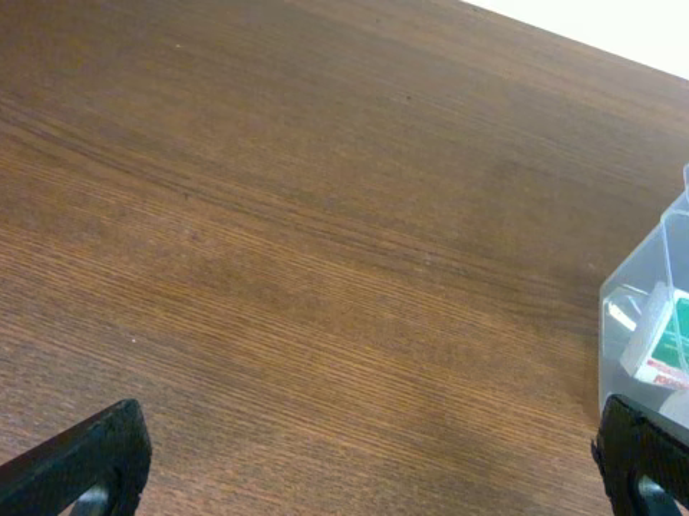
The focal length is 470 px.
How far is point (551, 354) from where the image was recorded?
252 mm

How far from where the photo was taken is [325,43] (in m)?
0.412

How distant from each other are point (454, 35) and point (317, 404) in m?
0.411

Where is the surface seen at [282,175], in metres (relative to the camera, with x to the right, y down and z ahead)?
(-0.039, -0.053, 0.302)

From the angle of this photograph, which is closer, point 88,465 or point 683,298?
point 88,465

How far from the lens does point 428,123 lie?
14.40 inches

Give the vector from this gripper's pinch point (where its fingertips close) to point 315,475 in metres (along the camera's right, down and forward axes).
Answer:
(-0.018, 0.057, 0.101)

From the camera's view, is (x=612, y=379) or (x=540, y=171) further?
(x=540, y=171)

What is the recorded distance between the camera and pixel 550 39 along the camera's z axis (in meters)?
0.510

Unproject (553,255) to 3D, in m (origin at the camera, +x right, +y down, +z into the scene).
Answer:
(0.139, -0.001, 0.300)

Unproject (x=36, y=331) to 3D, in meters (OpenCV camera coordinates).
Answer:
(-0.135, 0.033, 0.214)

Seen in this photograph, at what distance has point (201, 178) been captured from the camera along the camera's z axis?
288 mm

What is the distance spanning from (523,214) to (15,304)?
297mm

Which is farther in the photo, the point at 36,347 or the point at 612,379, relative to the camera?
the point at 612,379

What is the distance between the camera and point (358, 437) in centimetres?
20.8

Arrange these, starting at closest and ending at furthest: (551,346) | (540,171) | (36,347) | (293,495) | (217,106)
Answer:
1. (293,495)
2. (36,347)
3. (551,346)
4. (217,106)
5. (540,171)

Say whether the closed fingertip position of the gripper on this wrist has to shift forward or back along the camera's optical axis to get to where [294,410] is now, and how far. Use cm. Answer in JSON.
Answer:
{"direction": "forward", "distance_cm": 11.6}

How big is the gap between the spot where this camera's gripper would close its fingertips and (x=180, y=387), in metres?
0.140

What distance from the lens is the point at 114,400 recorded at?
20.2cm

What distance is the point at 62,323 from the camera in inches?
8.62

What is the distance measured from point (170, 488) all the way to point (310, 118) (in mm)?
252

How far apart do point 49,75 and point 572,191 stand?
37.8 centimetres

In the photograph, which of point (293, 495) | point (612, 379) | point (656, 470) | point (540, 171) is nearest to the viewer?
point (656, 470)

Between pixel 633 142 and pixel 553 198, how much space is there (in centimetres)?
14.5

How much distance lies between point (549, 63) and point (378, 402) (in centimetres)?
42.1

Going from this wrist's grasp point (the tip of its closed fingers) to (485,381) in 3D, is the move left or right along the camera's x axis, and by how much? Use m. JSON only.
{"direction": "right", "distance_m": 0.067}

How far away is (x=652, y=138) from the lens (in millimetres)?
419
